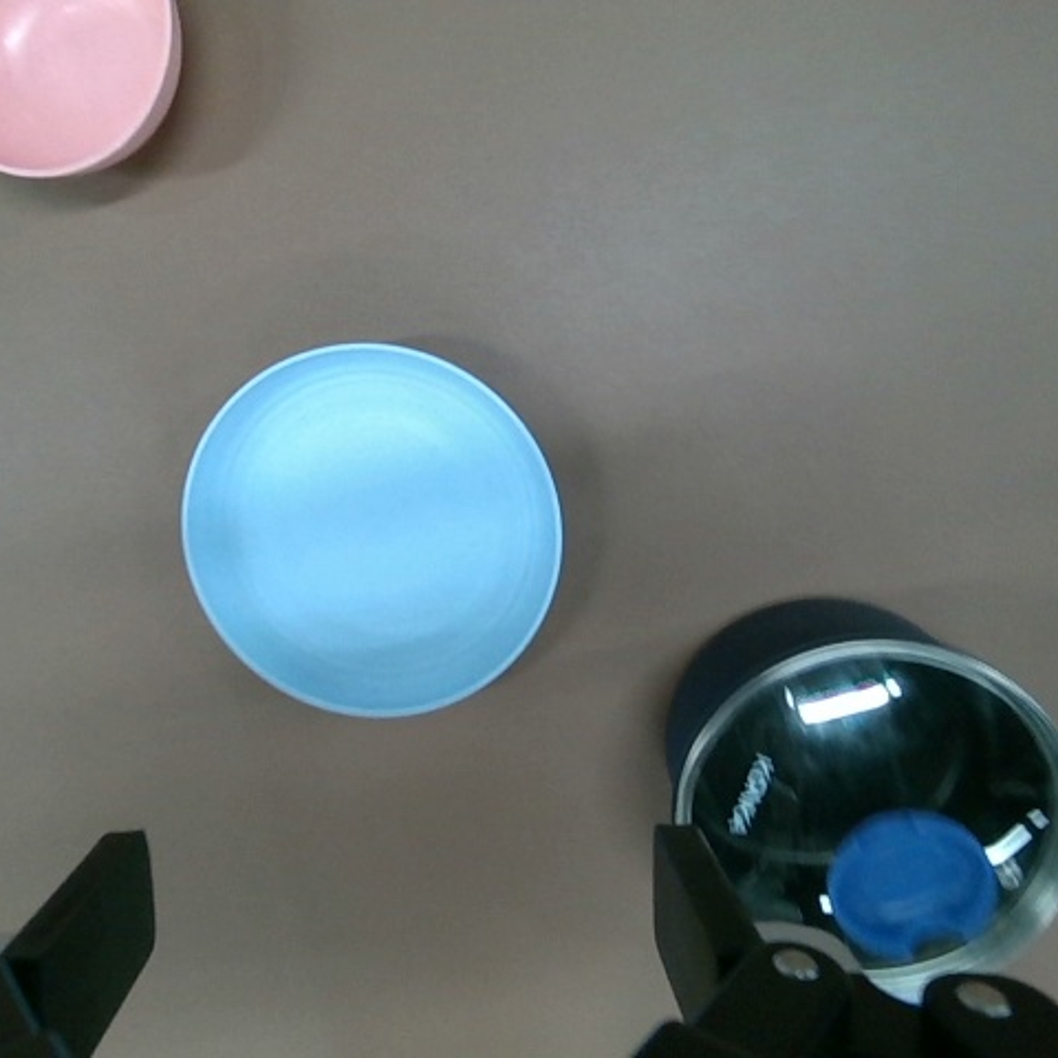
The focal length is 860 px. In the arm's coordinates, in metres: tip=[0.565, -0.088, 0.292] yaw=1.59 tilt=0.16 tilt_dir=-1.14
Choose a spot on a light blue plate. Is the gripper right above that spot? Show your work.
Light blue plate: pixel (373, 519)
Spot straight below the gripper: (516, 545)
Error right in the image ≈ -0.077 m
Error up in the image ≈ 0.012 m
Image right, in the arm's axes = (cos(yaw), sin(yaw)) = (cos(1.59), sin(1.59)) = (-0.019, 1.000)
Image up, in the arm's axes = (-sin(yaw), cos(yaw)) = (-1.000, -0.019)
Move = error right * image right + error up * image up = -0.077 * (-0.019, 1.000) + 0.012 * (-1.000, -0.019) = (-0.011, -0.077) m
Target = tip + move = (0.565, -0.088) + (-0.011, -0.077) = (0.554, -0.165) m
Distance to move = sqrt((-0.011)^2 + (-0.077)^2) = 0.078 m
Lined up (within 0.02 m)? 0.078 >= 0.02, so no
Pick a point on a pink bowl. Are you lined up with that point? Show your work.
Pink bowl: pixel (40, 87)
Spot straight below the gripper: (516, 545)
Error right in the image ≈ -0.240 m
Error up in the image ≈ 0.237 m
Image right, in the arm's axes = (cos(yaw), sin(yaw)) = (cos(1.59), sin(1.59)) = (-0.019, 1.000)
Image up, in the arm's axes = (-sin(yaw), cos(yaw)) = (-1.000, -0.019)
Move = error right * image right + error up * image up = -0.240 * (-0.019, 1.000) + 0.237 * (-1.000, -0.019) = (-0.232, -0.245) m
Target = tip + move = (0.565, -0.088) + (-0.232, -0.245) = (0.333, -0.333) m
Distance to move = sqrt((-0.232)^2 + (-0.245)^2) = 0.337 m
Lined up (within 0.02 m)? 0.337 >= 0.02, so no
